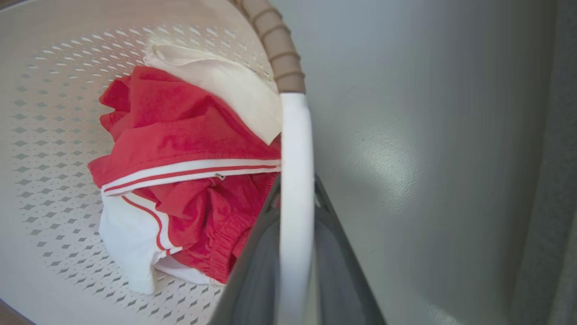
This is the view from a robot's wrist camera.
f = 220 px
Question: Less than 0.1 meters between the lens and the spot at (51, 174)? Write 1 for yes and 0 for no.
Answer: 0

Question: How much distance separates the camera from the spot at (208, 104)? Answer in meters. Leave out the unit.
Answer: 0.168

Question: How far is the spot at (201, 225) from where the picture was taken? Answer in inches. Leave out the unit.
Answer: 6.7

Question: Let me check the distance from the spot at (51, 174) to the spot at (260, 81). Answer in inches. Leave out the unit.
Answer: 8.8

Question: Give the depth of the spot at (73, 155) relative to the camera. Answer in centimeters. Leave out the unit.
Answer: 21.5

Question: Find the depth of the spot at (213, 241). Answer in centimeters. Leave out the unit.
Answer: 16.5

